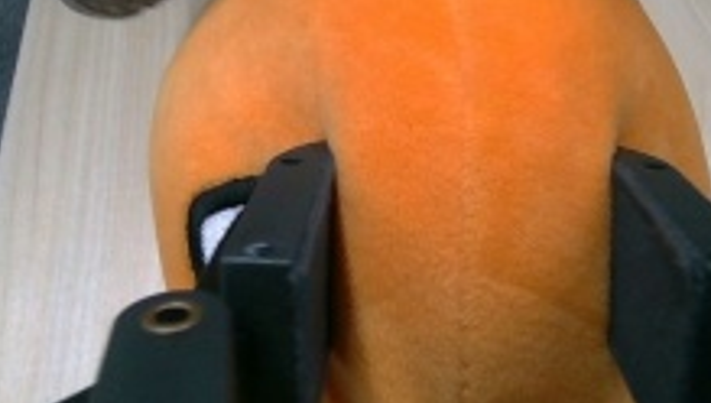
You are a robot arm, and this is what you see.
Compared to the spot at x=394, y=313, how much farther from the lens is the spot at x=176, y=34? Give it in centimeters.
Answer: 18.2
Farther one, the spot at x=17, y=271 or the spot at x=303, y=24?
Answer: spot at x=17, y=271
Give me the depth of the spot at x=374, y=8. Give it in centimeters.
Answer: 8.9
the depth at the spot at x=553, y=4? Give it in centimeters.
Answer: 8.9
